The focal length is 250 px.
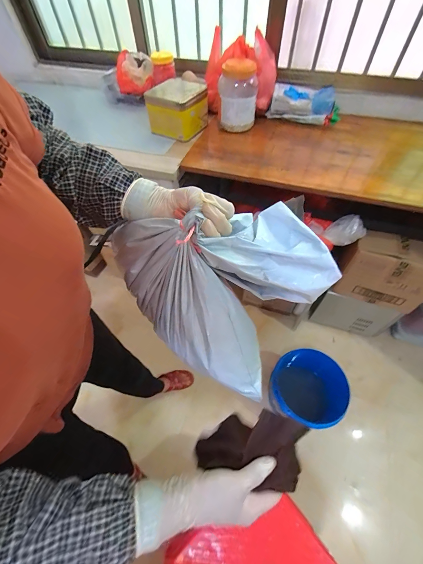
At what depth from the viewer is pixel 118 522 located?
23.7cm

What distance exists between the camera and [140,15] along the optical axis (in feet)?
3.59

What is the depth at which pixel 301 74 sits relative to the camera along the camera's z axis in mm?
1012

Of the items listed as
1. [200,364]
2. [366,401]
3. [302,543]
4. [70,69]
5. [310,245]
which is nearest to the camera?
[310,245]

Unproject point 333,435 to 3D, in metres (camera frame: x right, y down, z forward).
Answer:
(0.513, 0.646, 1.046)

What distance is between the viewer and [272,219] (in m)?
0.34

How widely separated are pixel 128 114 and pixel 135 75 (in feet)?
0.55

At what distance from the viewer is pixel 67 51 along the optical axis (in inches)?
51.85

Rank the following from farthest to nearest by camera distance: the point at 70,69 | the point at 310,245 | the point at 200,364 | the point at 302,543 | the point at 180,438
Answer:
the point at 70,69 > the point at 180,438 > the point at 302,543 > the point at 200,364 > the point at 310,245

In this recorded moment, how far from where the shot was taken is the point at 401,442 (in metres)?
1.01

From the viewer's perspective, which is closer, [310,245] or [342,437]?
[310,245]

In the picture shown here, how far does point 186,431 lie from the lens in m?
0.99

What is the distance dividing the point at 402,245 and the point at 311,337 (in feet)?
1.92

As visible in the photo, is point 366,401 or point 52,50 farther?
point 52,50

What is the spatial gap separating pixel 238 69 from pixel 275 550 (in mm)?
1314

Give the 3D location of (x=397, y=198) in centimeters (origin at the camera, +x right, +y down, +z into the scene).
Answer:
(52.9, -23.9, 70.5)

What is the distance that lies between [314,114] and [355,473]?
4.632 feet

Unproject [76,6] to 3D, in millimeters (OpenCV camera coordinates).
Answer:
(-659, -1345, 1211)

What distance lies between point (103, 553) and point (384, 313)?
120.5cm

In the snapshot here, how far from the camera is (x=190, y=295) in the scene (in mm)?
310

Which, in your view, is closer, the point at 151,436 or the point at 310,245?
the point at 310,245

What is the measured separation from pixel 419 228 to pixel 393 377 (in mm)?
699

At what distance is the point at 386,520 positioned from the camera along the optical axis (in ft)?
2.93
